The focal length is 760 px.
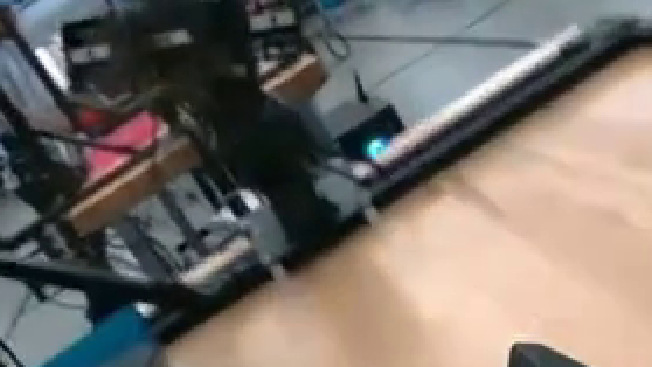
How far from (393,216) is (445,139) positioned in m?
0.121

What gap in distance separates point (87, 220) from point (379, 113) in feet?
3.860

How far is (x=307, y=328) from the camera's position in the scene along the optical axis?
0.621m

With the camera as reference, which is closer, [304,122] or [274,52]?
[274,52]

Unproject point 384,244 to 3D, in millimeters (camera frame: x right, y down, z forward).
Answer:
(51, 56, 687)

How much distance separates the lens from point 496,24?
4690 millimetres

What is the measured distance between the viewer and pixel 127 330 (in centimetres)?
68.4

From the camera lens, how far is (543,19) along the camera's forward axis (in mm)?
4393

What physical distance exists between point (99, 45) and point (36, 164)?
1821 mm

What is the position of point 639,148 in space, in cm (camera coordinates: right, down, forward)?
(23.2, -2.5, 58.6)

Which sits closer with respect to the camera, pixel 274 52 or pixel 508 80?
pixel 274 52

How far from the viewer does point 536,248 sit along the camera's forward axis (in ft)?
1.764

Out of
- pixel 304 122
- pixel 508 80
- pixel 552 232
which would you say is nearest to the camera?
pixel 552 232

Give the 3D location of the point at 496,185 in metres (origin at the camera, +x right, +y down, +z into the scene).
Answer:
(0.145, 0.003, 0.665)

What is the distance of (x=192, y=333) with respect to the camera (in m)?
0.747

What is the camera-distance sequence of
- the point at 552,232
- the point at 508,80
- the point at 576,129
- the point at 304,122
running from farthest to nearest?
the point at 508,80 → the point at 304,122 → the point at 576,129 → the point at 552,232

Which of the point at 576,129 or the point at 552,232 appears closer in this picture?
the point at 552,232

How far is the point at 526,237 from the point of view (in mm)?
557

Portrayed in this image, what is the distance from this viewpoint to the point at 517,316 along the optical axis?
0.476 m

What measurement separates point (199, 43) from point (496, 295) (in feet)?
0.896

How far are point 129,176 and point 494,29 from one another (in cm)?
314.5

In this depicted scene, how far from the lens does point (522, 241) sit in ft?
1.820

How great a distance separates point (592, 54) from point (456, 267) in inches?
13.03
